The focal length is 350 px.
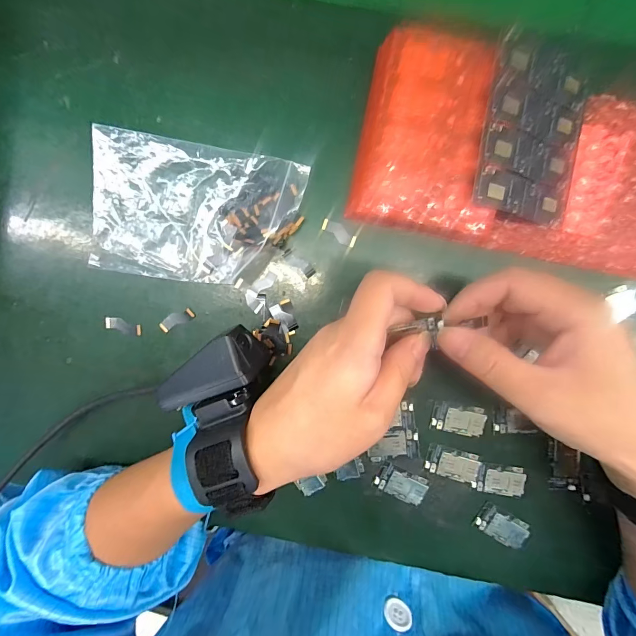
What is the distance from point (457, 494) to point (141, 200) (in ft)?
1.043

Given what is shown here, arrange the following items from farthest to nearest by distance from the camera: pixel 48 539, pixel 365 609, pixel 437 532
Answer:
pixel 437 532 → pixel 365 609 → pixel 48 539

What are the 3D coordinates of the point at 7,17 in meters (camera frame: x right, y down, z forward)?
(-0.221, -0.214, 0.247)

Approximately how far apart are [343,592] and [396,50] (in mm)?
354

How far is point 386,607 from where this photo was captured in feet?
0.805

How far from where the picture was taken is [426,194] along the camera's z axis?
0.219 meters

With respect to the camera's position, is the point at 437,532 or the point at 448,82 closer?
the point at 448,82

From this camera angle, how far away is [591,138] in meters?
0.235

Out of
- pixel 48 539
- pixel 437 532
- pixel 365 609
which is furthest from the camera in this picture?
pixel 437 532

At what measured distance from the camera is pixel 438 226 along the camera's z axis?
220 millimetres

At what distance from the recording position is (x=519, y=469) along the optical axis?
0.842 feet

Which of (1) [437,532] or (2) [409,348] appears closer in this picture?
(2) [409,348]

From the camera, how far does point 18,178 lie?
0.260m

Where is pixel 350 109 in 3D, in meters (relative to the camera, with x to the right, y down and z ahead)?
(0.023, -0.144, 0.241)

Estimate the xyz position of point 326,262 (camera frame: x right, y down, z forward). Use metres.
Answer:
(0.006, -0.040, 0.253)

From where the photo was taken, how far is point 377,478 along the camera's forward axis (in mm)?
262

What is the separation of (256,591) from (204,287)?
0.224 meters

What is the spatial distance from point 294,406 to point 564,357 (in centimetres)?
13.3

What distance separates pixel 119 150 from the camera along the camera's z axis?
0.245m

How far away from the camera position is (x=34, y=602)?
194mm

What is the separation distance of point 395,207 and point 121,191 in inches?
7.57
